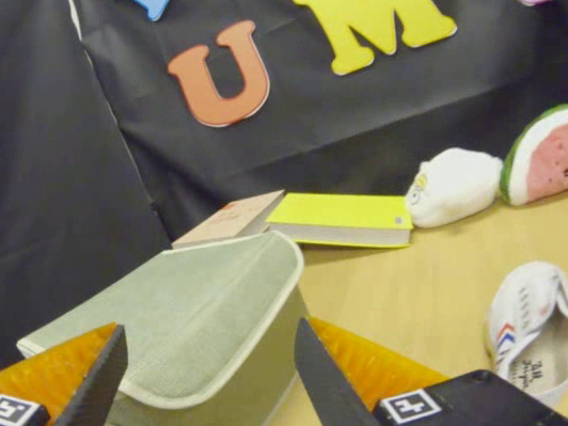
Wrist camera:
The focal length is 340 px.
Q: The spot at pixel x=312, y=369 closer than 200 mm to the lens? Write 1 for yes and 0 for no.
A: 1
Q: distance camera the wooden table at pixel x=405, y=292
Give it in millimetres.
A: 447
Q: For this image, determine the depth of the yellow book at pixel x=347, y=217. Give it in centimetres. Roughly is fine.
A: 63
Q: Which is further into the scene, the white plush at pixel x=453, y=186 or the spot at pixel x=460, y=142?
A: spot at pixel x=460, y=142
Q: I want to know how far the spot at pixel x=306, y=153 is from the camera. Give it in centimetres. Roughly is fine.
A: 92
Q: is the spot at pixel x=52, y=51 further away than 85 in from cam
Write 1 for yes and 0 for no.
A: 0
